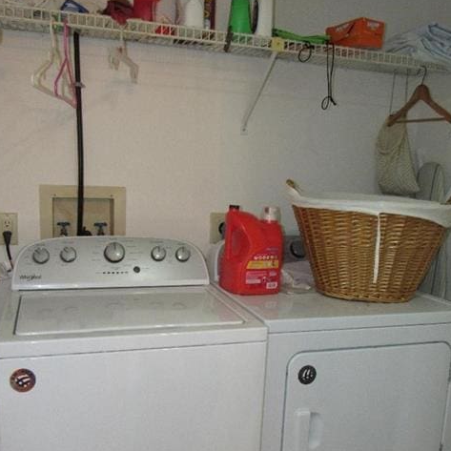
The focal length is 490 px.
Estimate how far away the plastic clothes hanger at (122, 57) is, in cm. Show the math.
Opposite edges: (116, 43), (136, 83)
True span ~ 15.9 cm
Span in the image = sqrt((136 - 116)**2 + (83 - 43)**2) = 45 px
Distance from the camera = focal length * true span / span in the image = 490 * 15.9 / 45 = 173.1 cm
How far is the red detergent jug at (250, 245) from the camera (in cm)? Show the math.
Opposite edges: (238, 207), (238, 295)
True span ~ 29.6 cm
Span in the image = 295 - 207 = 88 px
Distance from the camera = focal length * true span / span in the image = 490 * 29.6 / 88 = 164.8 cm
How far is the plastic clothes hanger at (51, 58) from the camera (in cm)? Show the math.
Opposite edges: (52, 23), (42, 92)
True span ~ 21.9 cm
Span in the image = sqrt((52 - 42)**2 + (92 - 23)**2) = 70 px
Distance from the camera = focal length * true span / span in the image = 490 * 21.9 / 70 = 153.3 cm
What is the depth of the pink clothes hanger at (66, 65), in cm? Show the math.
Opposite edges: (65, 23), (65, 103)
True span ~ 28.3 cm
Span in the image = 103 - 23 = 80 px
Distance from the camera = focal length * true span / span in the image = 490 * 28.3 / 80 = 173.3 cm
